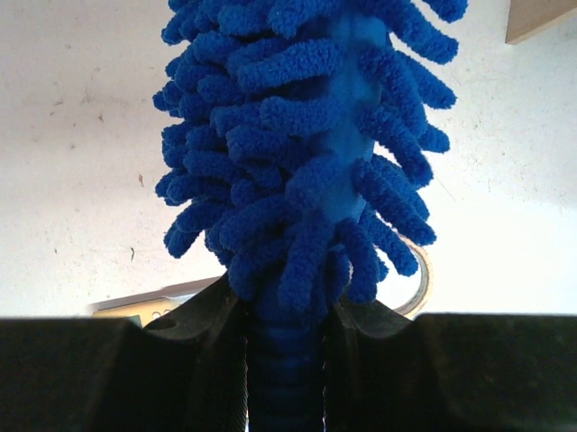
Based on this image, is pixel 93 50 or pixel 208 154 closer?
pixel 208 154

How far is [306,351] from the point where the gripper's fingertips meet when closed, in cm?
5.6

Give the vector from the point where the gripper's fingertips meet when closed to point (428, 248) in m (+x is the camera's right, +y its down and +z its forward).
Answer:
(0.150, 0.017, 0.224)

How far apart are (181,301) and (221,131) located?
26.0 cm

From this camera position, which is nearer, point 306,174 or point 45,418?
point 45,418

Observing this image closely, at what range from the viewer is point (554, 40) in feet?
1.244

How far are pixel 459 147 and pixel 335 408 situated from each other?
353mm

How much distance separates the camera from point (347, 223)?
9.4 cm

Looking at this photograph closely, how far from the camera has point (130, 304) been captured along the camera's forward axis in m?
0.318

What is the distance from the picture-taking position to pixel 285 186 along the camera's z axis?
3.75 inches

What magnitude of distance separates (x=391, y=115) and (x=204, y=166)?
52 mm

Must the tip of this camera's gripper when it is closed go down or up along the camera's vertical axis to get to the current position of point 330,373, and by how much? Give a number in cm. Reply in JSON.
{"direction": "down", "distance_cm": 2.3}

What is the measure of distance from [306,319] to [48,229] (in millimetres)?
307

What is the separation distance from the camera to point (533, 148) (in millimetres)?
386

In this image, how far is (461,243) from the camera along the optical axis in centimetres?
38.0

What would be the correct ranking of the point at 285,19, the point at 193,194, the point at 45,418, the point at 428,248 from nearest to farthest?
the point at 45,418
the point at 285,19
the point at 193,194
the point at 428,248

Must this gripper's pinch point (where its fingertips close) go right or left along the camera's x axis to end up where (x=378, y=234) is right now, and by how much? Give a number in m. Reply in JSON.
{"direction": "right", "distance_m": 0.027}

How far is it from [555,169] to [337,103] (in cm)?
42.0

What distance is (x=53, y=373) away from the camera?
3.1cm

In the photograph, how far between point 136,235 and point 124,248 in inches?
0.64

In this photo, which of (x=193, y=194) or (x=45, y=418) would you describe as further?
(x=193, y=194)

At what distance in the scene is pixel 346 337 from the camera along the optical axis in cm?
6.7

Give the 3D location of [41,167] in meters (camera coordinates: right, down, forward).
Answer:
(-0.215, -0.042, 0.305)

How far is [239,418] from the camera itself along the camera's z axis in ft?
0.315

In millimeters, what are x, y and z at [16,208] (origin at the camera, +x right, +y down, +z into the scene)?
(-236, -6, 304)

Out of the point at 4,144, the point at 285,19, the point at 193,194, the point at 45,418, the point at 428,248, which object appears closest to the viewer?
the point at 45,418

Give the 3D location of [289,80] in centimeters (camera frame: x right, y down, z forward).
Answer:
(0.0, -3.2, 8.5)
